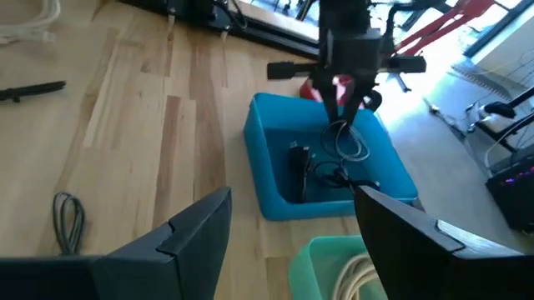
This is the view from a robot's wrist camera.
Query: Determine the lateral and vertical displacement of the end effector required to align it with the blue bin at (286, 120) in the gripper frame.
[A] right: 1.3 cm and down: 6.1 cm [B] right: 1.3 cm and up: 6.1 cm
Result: [A] right: 1.3 cm and down: 6.1 cm
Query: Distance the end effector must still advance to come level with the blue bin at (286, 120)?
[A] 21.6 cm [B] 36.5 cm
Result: [B] 36.5 cm
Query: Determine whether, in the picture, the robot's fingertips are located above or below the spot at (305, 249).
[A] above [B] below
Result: [A] above
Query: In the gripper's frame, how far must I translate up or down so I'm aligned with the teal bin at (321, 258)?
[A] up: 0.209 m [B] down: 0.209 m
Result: [B] down: 0.209 m
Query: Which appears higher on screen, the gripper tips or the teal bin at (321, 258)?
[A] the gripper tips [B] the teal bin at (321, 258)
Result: [A] the gripper tips
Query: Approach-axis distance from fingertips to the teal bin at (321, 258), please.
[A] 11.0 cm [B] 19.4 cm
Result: [B] 19.4 cm
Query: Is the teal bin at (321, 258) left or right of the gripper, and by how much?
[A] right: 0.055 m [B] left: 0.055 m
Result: [A] right: 0.055 m
